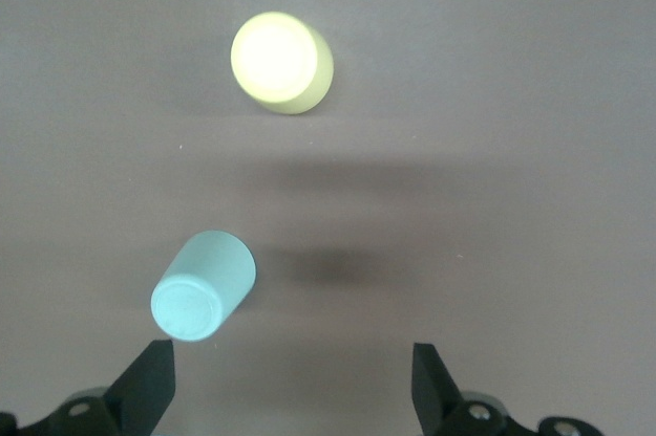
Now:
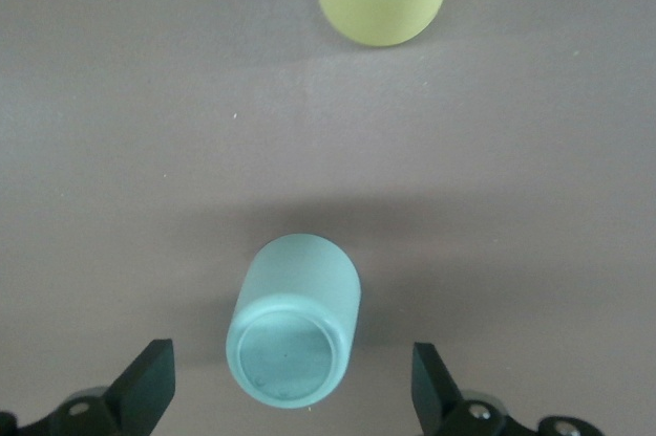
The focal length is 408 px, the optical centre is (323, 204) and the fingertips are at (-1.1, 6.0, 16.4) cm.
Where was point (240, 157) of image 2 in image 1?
[182, 174]
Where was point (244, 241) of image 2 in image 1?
[180, 230]
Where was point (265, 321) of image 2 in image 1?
[173, 289]
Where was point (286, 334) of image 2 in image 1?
[186, 297]
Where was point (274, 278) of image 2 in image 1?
[187, 262]
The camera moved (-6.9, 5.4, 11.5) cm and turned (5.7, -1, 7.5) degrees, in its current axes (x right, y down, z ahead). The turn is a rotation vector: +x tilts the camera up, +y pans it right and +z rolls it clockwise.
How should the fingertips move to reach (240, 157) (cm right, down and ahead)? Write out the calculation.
Match in image 1: (182, 174)
Lens distortion: small
Without the rotation = (182, 174) rotated by (-5.7, 1, -7.5) degrees = (190, 233)
Parallax in y = 233 - 157 = 76 px
Pixels from centre = 233 - 204 = 29 px
Depth = (focal length * move down - pixels from centre * move ahead) / parallax = (408 * 5.4 - 29 * 11.5) / 76 = (2203.2 - 333.5) / 76 = 1869.7 / 76 = 24.6 cm
Right of the camera = (x - centre x) * depth / focal length = (240 - 323) * 24.6 / 408 = -5.0 cm
Down from the camera = (y - centre y) * depth / focal length = (157 - 204) * 24.6 / 408 = -2.8 cm
Offset = (right, down, depth) - fingertips = (-5.0, -2.8, 24.6) - (-1.1, 6.0, 16.4) = (-3.9, -8.8, 8.2) cm
Between the fingers? no
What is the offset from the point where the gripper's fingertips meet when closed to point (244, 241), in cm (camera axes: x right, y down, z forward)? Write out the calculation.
Match in image 1: (180, 230)
Lens distortion: small
Without the rotation = (180, 230) rotated by (-5.7, 1, -7.5) degrees = (193, 289)
Parallax in x = 193 - 244 = -51 px
Pixels from centre = 193 - 323 = -130 px
Depth = (focal length * move right - pixels from centre * move ahead) / parallax = (408 * (-6.9) - (-130) * 11.5) / (-51) = (-2815.2 - (-1495)) / (-51) = -1320.2 / (-51) = 25.9 cm
Right of the camera = (x - centre x) * depth / focal length = (244 - 323) * 25.9 / 408 = -5.0 cm
Down from the camera = (y - centre y) * depth / focal length = (241 - 204) * 25.9 / 408 = 2.3 cm
Offset = (right, down, depth) - fingertips = (-5.0, 2.3, 25.9) - (-1.1, 6.0, 16.4) = (-3.9, -3.7, 9.5) cm
Between the fingers? no
